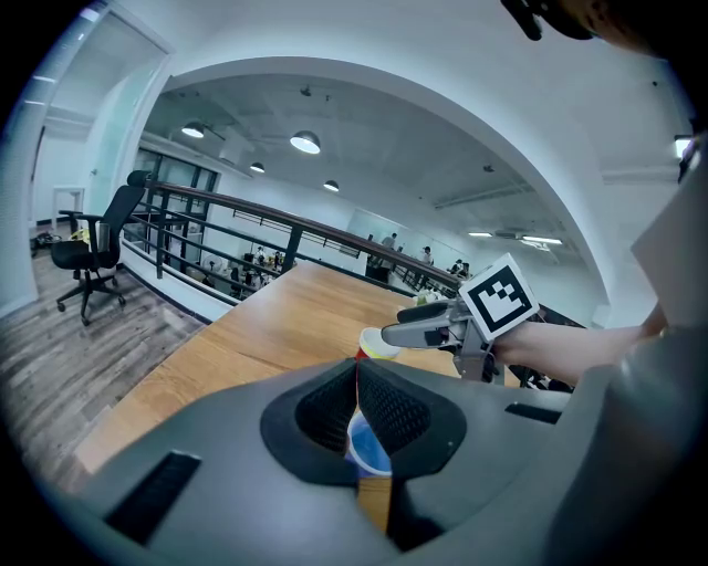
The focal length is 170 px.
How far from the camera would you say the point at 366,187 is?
5.20 metres

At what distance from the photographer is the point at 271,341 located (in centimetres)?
29.6

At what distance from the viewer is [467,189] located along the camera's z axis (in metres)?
3.77

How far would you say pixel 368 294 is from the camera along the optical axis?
2.534ft

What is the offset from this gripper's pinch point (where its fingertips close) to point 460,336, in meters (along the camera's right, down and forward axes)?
(0.118, 0.016, 0.064)

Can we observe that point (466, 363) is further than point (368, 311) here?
No

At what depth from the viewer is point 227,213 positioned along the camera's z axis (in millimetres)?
5067

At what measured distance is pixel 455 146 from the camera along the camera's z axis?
99.14 inches

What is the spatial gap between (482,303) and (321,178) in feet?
20.23

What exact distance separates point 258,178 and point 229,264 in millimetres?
3320

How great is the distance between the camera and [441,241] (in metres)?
5.80

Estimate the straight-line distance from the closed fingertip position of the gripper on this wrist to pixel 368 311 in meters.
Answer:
0.51

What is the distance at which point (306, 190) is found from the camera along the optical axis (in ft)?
17.87

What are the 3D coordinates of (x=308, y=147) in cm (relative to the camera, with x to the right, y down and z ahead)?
(-77.1, -216.2, 228.8)

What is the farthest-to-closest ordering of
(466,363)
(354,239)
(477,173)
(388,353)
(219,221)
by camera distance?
(219,221), (477,173), (354,239), (388,353), (466,363)

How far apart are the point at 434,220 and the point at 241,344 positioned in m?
6.54

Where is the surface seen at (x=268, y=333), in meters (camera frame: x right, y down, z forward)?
(-0.177, 0.113, 0.310)

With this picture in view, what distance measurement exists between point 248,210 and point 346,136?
389.6cm

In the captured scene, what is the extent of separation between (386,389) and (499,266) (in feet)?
0.56

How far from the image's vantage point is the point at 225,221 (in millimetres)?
5044

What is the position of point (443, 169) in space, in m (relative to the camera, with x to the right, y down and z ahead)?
(2.186, -2.706, 3.436)

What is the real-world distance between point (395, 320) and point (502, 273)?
50.3 centimetres

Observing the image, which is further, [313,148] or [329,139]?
[329,139]

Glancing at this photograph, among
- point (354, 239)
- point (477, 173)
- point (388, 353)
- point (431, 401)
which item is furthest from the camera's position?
point (477, 173)

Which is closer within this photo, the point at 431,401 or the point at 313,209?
the point at 431,401

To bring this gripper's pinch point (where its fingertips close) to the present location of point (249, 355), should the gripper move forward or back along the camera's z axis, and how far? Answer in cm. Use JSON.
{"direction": "forward", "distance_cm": 13.3}

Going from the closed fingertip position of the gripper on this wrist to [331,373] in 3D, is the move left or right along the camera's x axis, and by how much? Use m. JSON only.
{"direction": "left", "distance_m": 0.021}
